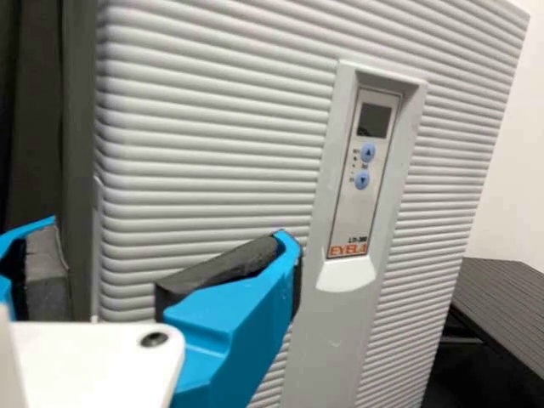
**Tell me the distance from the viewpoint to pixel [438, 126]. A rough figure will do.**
11 in

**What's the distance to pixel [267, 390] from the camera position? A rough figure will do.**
11 in

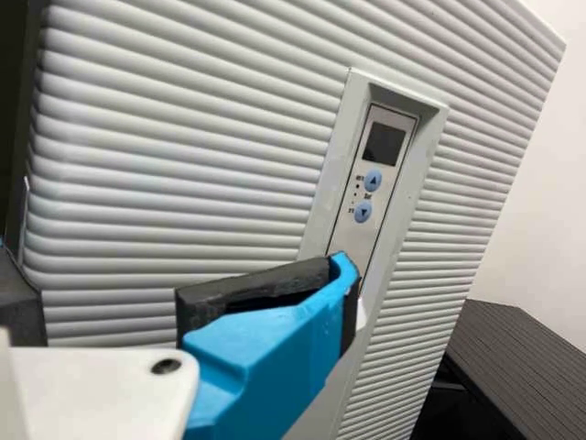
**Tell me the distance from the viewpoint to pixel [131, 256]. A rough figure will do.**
7 in

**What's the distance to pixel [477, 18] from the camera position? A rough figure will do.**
9 in

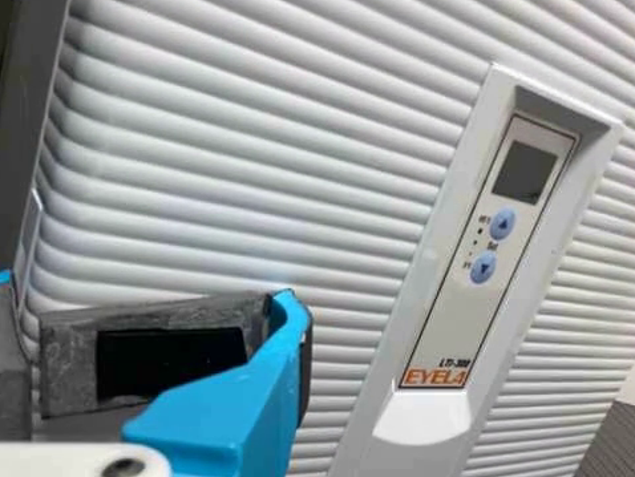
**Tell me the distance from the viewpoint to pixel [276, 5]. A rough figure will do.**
6 in

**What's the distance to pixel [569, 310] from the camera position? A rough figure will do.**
11 in

